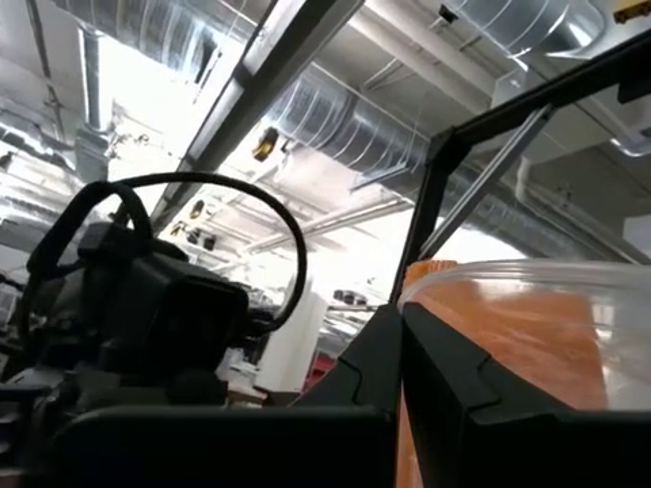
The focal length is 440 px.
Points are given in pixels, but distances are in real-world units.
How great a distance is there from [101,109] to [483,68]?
8.923ft

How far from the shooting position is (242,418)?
0.04 m

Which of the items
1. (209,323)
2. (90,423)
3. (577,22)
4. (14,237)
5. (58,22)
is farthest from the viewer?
(14,237)

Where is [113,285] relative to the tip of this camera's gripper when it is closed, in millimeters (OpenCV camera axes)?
(-124, 1, 118)

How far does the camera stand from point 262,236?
463.9cm

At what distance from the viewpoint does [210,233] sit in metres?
4.63

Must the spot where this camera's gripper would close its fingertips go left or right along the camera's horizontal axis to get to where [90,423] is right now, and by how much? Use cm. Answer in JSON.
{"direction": "left", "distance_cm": 3.8}

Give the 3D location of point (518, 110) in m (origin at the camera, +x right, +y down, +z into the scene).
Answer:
(0.244, -0.169, 0.536)

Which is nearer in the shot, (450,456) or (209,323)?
(450,456)

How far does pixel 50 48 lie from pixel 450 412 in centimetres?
390.8

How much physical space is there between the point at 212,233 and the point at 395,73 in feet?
10.41

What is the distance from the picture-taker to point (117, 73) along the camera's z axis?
2.86 meters

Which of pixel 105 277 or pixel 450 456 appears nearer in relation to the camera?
pixel 450 456

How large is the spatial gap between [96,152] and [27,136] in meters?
0.68

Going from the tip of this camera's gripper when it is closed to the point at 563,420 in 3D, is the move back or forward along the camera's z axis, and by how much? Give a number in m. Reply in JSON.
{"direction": "back", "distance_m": 0.072}

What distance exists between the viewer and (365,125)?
1833 mm

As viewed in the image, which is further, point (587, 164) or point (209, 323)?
point (587, 164)

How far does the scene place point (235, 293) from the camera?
0.744ft

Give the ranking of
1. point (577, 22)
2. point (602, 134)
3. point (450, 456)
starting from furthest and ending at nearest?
1. point (602, 134)
2. point (577, 22)
3. point (450, 456)

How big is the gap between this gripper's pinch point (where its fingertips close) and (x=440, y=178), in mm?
579

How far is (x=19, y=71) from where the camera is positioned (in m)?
3.52

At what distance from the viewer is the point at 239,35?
69.29 inches

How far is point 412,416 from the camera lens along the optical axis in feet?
0.28

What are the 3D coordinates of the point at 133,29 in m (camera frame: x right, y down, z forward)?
(-0.781, -0.881, 1.862)

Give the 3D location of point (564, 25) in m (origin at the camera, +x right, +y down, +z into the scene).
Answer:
(0.677, -0.621, 1.184)

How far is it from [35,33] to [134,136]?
2.817 feet
